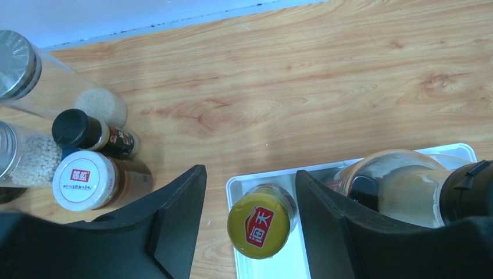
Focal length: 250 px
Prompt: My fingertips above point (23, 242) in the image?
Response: yes

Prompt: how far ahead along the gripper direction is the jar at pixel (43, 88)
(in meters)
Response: 0.107 m

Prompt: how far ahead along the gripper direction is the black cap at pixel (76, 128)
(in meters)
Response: 0.089 m

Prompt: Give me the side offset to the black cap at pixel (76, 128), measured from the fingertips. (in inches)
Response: left by 7.1 in

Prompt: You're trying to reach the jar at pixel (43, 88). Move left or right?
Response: left

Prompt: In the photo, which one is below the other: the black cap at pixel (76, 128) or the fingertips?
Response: the fingertips

